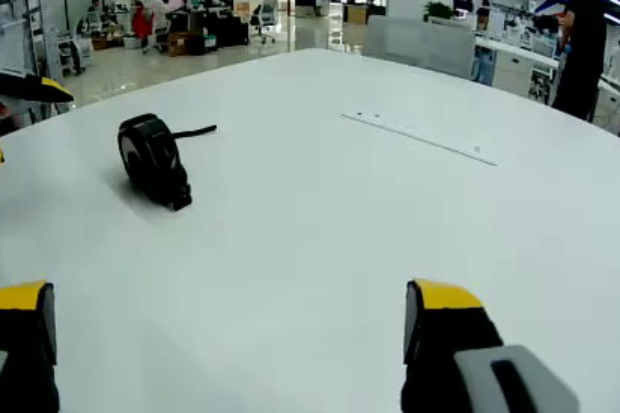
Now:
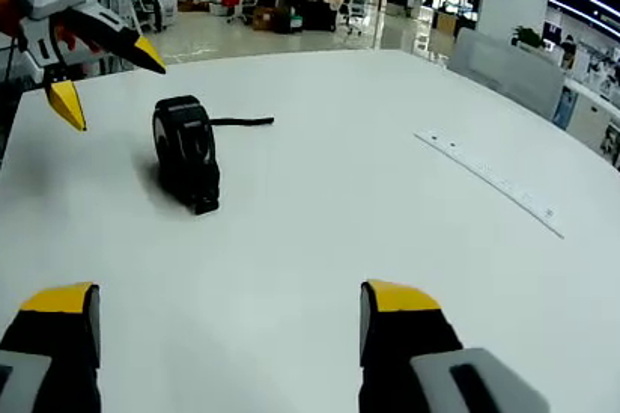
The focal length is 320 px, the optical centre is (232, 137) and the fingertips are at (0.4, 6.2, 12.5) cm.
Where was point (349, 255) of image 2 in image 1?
[317, 232]
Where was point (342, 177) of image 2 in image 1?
[289, 159]
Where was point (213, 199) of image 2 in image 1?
[187, 195]
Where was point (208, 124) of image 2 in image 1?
[169, 134]
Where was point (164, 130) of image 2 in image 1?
[134, 145]
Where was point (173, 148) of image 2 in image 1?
[144, 158]
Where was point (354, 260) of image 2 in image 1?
[323, 236]
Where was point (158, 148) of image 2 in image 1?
[127, 164]
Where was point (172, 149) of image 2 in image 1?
[143, 160]
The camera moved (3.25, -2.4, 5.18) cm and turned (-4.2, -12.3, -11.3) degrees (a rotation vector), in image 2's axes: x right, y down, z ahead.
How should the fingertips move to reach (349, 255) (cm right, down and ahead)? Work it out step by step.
In image 1: (317, 232)
Lens distortion: too large to triangulate
Depth ~ 25.1 cm
Right of the camera ~ 10.2 cm
Down from the camera ~ 10.3 cm
Offset = (right, down, depth) - fingertips = (10.2, 10.3, 25.1) - (0.4, 6.2, 12.5) = (9.8, 4.1, 12.6) cm
Is that point where the fingertips would close? no
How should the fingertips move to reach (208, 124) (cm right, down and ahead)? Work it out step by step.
In image 1: (169, 134)
Lens distortion: small
With the camera's turn undone = (169, 134) rotated by (4.2, 12.3, 11.3) degrees = (242, 105)
Parallax in x = 242 - 208 = 34 px
Pixels from centre = 242 - 232 = 10 px
Depth = (focal length * move right - pixels from centre * move ahead) / parallax = (320 * 3.25 - 10 * 5.18) / 34 = (1040 - 51.8) / 34 = 988.2 / 34 = 29.1 cm
Right of the camera = (x - centre x) * depth / focal length = (208 - 232) * 29.1 / 320 = -2.2 cm
Down from the camera = (y - centre y) * depth / focal length = (124 - 137) * 29.1 / 320 = -1.2 cm
Offset = (right, down, depth) - fingertips = (-2.2, -1.2, 29.1) - (0.4, 6.2, 12.5) = (-2.6, -7.4, 16.6) cm
Is that point where the fingertips would close? no
